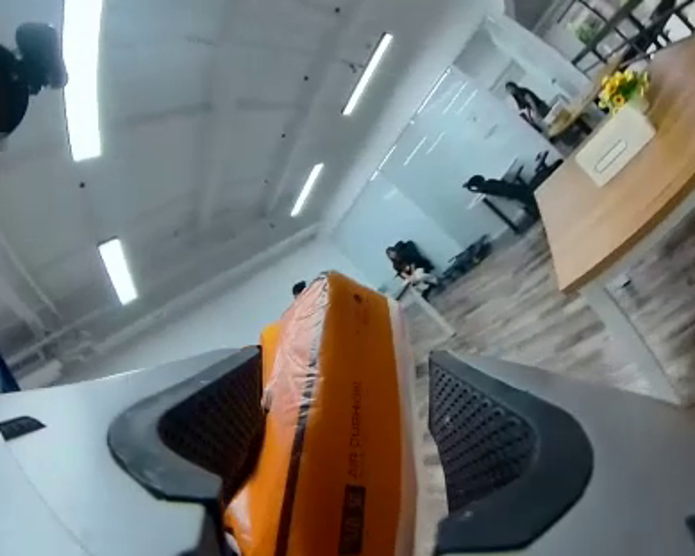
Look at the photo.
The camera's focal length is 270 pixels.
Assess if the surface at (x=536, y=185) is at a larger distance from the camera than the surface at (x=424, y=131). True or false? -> false
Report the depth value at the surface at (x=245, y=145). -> Maybe 340 centimetres.
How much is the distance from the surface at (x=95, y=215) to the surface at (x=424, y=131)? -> That's roughly 469 centimetres.
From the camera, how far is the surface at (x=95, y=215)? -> It's 237 centimetres away.
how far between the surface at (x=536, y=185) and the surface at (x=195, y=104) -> They're about 368 centimetres apart.
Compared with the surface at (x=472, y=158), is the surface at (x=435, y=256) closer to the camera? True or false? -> false
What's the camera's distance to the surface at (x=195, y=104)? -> That's 230 centimetres.
